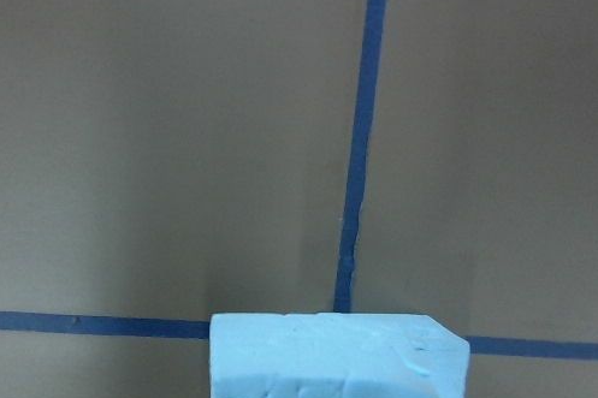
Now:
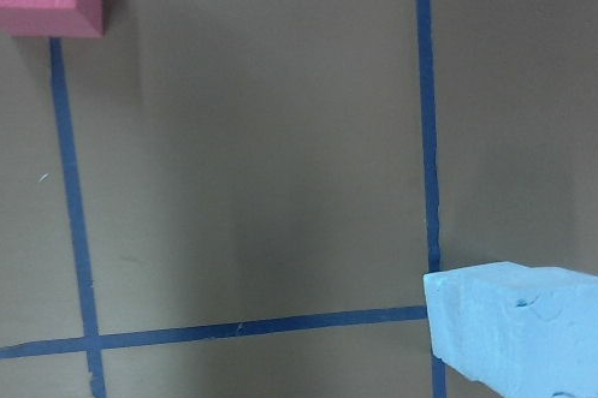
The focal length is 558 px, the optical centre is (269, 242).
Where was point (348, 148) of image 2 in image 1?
[247, 112]
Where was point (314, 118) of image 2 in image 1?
[208, 66]
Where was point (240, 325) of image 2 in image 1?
[72, 319]
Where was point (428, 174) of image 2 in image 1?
[347, 164]
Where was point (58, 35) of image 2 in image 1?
out of view
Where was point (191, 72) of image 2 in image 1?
out of view
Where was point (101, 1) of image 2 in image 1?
out of view
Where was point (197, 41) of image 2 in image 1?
out of view
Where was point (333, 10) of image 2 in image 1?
out of view
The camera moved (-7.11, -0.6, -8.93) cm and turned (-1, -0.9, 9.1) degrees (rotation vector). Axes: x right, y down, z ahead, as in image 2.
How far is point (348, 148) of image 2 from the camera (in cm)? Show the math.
In image 1: (247, 112)
Lens distortion: small
Without the rotation = (247, 112) rotated by (1, 0.9, -9.1) degrees = (235, 106)
Parallax in x = 235 − 348 = -113 px
Pixels from centre = 235 − 269 = -34 px
Depth = (focal length × move right − pixels from centre × move ahead) / parallax = (558 × (-7.11) − (-34) × (-8.93)) / (-113) = (-3967.38 − 303.62) / (-113) = -4271 / (-113) = 37.8 cm
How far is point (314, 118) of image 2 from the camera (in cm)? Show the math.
In image 1: (208, 66)
Lens distortion: small
Without the rotation = (208, 66) rotated by (1, 0.9, -9.1) degrees = (189, 67)
Parallax in x = 189 − 314 = -125 px
Pixels from centre = 189 − 269 = -80 px
Depth = (focal length × move right − pixels from centre × move ahead) / parallax = (558 × (-7.11) − (-80) × (-8.93)) / (-125) = (-3967.38 − 714.4) / (-125) = -4681.78 / (-125) = 37.5 cm
